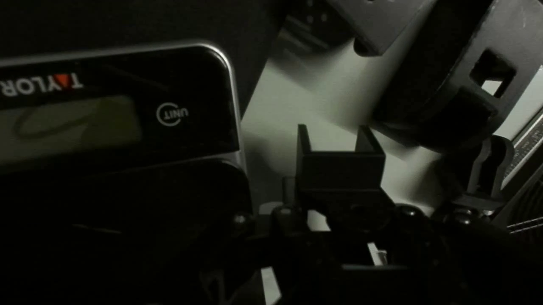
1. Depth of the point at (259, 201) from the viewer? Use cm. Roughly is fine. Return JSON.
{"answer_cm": 20}
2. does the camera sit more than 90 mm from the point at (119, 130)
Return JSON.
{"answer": true}
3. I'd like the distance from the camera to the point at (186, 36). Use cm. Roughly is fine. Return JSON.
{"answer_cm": 14}
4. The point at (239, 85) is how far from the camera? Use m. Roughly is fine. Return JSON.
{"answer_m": 0.15}
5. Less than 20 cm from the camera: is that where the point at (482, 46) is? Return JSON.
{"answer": true}
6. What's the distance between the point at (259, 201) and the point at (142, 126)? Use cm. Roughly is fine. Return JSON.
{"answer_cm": 9}
